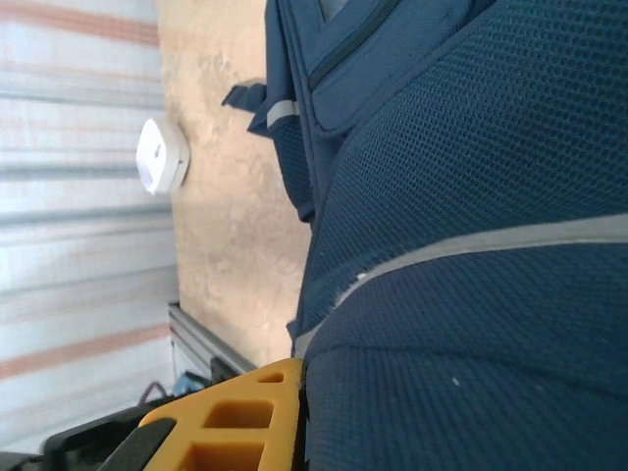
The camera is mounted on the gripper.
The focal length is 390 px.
Query: Along the camera's viewing axis, how much farther is pixel (84, 395) than pixel (263, 41)? (in cm) Round it. Tell me briefly.
Result: Approximately 30 cm.
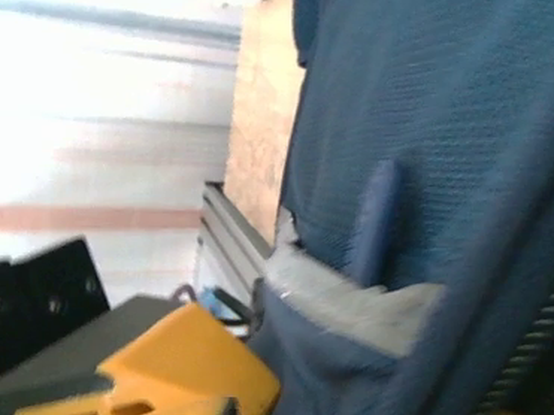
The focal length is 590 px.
Query: Along the camera's viewing axis, how much farther is pixel (63, 111) than pixel (451, 381)? (in cm) Round it. Tell me briefly.
Result: Approximately 58 cm.
